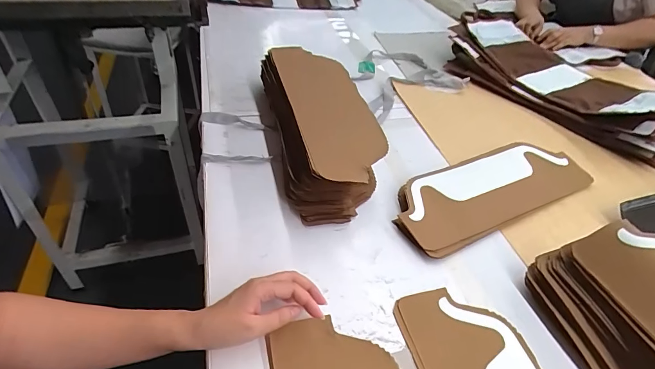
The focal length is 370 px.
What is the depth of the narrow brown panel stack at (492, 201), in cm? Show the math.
Edge pixels: (401, 231), (564, 153)
Real size ≈ 31.7 cm
Apparent size = sqrt((564 - 401)^2 + (231 - 153)^2) = 181 px
Depth = focal length * real size / apparent size = 370 * 31.7 / 181 = 64.8 cm
